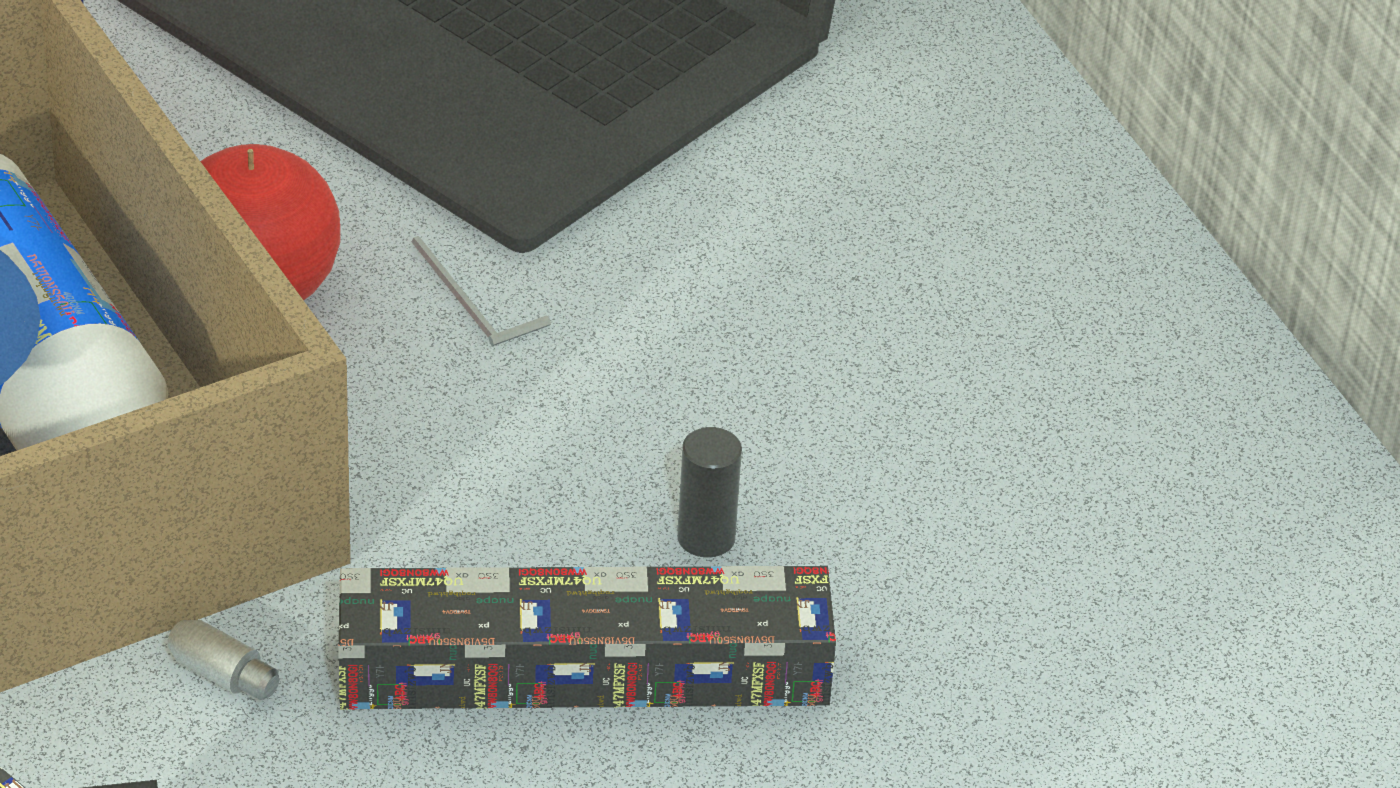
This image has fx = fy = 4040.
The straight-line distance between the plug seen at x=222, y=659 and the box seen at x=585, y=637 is 0.5 ft.
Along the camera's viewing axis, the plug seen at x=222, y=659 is 5.5 ft out.
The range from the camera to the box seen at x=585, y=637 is 5.4 ft.
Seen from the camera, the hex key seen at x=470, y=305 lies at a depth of 6.1 ft.
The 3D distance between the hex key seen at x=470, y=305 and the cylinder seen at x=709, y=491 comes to 0.6 ft.
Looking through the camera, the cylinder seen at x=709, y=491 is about 5.6 ft away.
